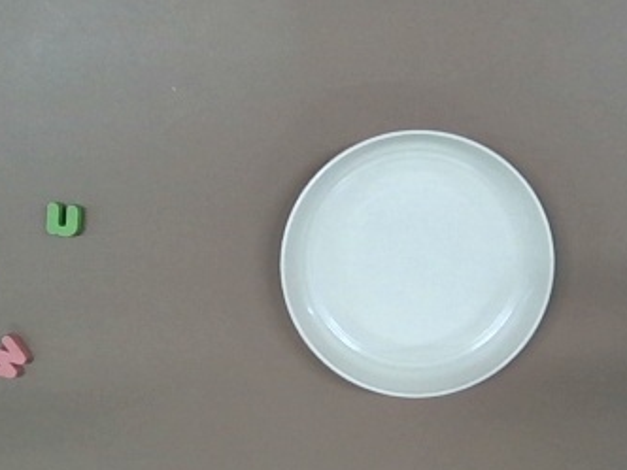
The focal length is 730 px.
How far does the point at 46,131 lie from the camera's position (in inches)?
21.92

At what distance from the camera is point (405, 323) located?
55.2cm

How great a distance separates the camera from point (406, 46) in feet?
1.717

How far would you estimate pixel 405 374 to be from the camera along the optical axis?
0.552m

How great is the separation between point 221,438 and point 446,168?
27.8 centimetres

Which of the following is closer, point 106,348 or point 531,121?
point 531,121

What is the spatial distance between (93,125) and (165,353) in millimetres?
180

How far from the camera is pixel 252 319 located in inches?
22.34

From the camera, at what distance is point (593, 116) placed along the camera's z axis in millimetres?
519

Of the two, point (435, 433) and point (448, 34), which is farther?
point (435, 433)

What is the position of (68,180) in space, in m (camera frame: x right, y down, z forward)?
(-0.181, -0.040, 0.562)

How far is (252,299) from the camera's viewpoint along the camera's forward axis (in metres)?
0.564

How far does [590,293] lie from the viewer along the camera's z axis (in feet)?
1.772

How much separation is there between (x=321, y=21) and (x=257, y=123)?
0.281ft

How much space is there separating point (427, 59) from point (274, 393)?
0.279 meters

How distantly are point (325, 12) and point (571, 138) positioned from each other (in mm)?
198

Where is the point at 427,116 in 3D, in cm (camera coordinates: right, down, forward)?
(8.3, -8.6, 53.0)

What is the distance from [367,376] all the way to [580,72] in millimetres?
272

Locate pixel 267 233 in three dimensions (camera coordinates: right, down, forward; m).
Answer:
(-0.034, -0.001, 0.555)

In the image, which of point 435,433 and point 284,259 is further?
point 435,433

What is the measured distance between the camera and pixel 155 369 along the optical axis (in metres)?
0.581
